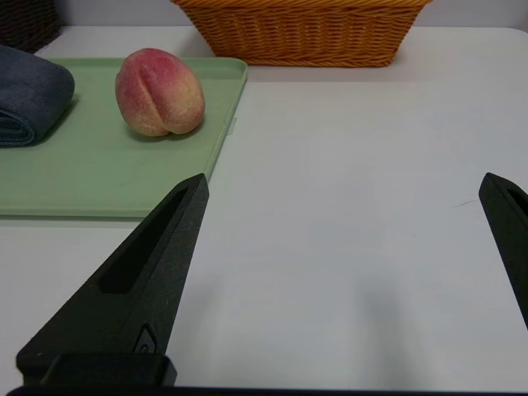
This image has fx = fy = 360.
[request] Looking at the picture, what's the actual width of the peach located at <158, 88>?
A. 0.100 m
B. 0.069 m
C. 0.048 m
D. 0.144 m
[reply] B.
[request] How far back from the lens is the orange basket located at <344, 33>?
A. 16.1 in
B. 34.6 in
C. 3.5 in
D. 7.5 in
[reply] A.
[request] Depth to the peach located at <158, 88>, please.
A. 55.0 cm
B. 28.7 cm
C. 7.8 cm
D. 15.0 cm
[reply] B.
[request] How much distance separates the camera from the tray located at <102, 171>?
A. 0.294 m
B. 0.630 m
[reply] A.
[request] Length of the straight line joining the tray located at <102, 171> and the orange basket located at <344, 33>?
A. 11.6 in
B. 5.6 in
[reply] A.
